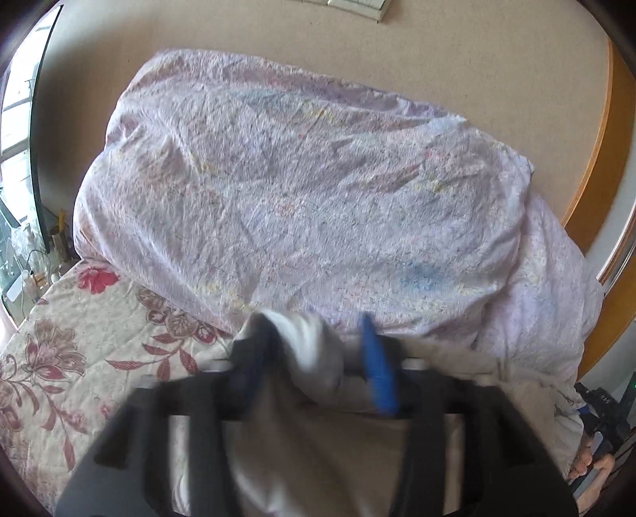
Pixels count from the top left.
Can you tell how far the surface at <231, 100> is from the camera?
23.5 cm, roughly.
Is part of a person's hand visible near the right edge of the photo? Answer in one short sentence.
Yes, some fingers can be seen near the lower right edge.
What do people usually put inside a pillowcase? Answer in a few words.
A pillow
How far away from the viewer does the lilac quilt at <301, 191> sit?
That's 26.2 cm.
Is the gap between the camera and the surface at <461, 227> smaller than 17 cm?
no
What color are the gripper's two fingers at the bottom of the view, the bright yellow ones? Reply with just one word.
Black
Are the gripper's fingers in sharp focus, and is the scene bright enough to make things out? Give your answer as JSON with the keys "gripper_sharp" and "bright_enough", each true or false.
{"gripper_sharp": false, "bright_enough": true}
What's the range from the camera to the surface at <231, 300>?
Its depth is about 24.6 cm.
